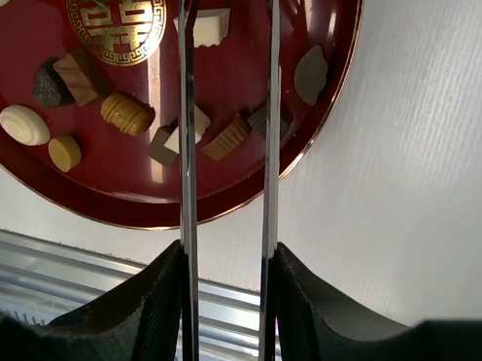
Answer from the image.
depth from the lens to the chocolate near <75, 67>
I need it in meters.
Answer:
0.252 meters
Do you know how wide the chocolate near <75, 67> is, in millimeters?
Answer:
24 millimeters
